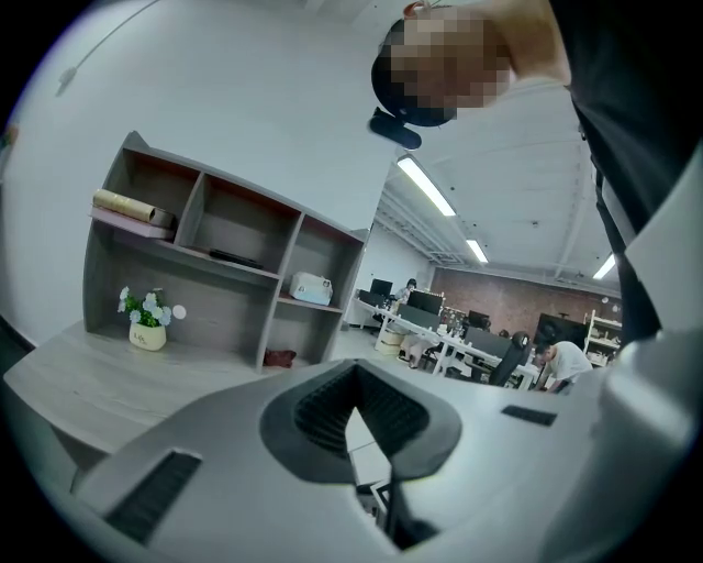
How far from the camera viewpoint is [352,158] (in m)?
0.63

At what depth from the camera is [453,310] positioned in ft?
7.20

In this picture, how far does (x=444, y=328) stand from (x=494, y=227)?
2132mm

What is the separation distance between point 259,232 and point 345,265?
1.122 ft

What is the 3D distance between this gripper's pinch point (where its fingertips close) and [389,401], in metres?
0.04

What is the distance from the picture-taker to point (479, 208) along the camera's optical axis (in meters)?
2.15

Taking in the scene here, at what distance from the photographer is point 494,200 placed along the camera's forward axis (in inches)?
71.56

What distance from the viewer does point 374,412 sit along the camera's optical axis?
84 mm

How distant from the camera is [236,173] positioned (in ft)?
1.37

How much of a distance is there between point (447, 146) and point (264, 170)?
198.4 centimetres

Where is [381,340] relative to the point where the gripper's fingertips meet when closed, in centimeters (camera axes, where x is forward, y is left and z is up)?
(277.3, -51.9, -100.2)

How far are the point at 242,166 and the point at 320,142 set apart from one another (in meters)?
0.32

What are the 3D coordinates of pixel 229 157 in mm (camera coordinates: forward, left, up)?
(387, 404, 408)

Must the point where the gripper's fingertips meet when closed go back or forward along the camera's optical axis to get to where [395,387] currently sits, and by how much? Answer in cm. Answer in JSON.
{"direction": "back", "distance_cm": 3.7}

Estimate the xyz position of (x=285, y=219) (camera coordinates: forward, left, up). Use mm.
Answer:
(540, 239, 223)

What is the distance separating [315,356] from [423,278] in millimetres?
4927

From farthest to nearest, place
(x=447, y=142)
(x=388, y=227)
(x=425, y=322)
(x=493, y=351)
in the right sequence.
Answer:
(x=388, y=227) → (x=425, y=322) → (x=493, y=351) → (x=447, y=142)

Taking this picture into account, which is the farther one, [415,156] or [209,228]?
[415,156]

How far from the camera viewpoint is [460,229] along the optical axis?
2.79 metres

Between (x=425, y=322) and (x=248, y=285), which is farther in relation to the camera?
(x=425, y=322)

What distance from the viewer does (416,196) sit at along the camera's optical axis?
2537 mm

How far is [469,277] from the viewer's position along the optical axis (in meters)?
4.32

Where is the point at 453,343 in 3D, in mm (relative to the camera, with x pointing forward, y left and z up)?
(1828, -1265, -774)

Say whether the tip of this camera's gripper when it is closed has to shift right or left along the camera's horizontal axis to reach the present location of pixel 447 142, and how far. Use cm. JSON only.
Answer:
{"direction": "right", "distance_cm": 101.9}

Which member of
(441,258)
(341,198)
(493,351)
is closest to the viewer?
(341,198)

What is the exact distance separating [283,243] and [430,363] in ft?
10.85
